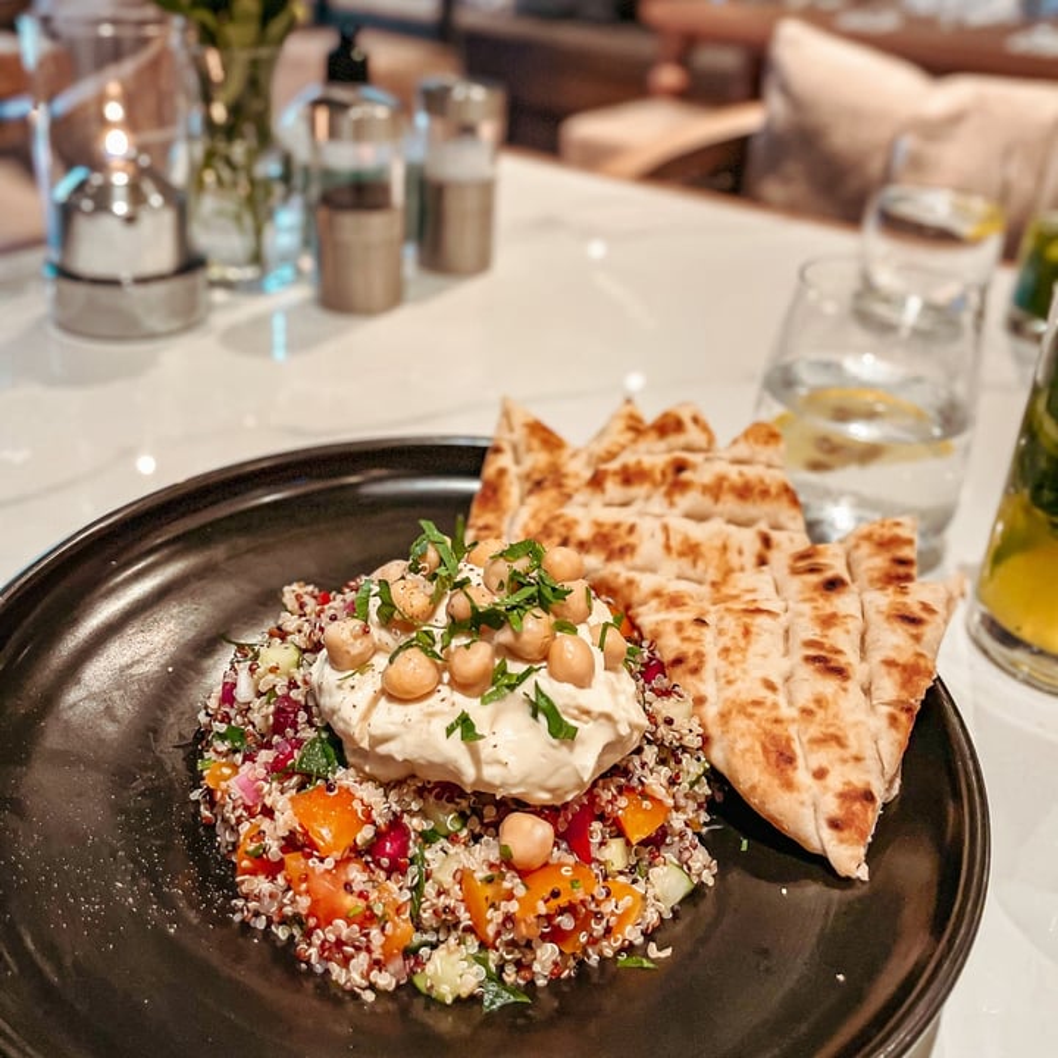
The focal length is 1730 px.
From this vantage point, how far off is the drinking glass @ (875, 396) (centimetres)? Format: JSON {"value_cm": 59.1}
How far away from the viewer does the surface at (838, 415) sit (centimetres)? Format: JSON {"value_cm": 58.1}
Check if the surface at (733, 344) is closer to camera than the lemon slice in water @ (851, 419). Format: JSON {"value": false}
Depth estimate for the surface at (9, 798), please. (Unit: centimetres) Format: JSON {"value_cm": 44.6}
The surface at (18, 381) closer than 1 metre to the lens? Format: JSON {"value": true}
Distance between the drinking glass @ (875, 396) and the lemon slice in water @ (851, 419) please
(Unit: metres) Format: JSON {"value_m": 0.018}
